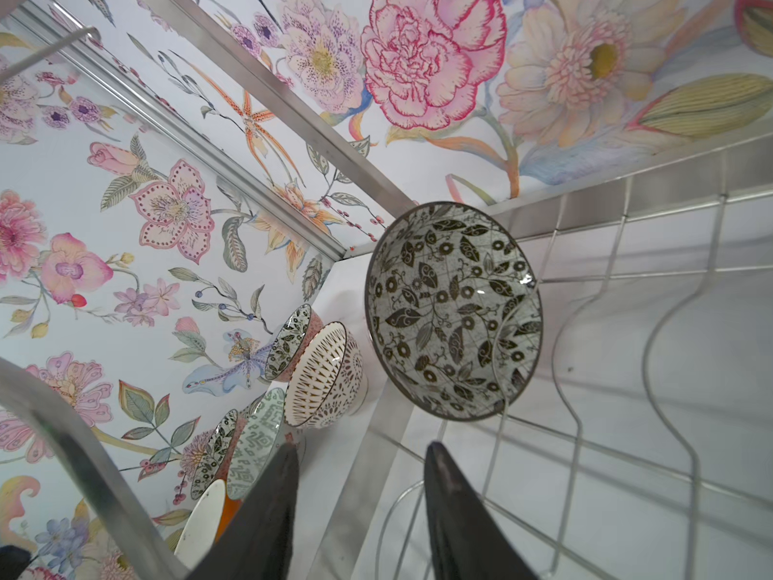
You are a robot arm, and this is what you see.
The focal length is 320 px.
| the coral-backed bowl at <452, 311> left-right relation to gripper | Right |
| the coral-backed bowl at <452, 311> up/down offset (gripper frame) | 39 millimeters down |
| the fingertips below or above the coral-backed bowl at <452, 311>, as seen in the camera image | Below |
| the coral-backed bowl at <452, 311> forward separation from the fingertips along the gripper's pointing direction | 135 millimeters |
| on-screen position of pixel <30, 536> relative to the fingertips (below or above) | Below |
